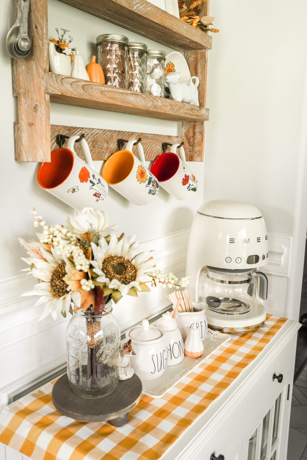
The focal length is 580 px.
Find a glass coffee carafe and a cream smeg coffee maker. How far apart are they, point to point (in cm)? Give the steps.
Glass coffee carafe: at (232, 290), depth ≈ 152.3 cm
Cream smeg coffee maker: at (229, 264), depth ≈ 142.0 cm
Difference across the image ≈ 7.9 cm
Depth difference = 152.3 − 142.0 = 10.3 cm
Straight-line distance = √(difference across the image² + depth difference²) = √(7.9² + 10.3²) = 13.0 cm
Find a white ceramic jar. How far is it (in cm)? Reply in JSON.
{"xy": [148, 351], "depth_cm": 117.6}
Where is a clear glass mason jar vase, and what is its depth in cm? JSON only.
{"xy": [93, 352], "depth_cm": 107.3}
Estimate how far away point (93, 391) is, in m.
1.083
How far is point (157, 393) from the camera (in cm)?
115.4
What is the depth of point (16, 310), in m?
1.161
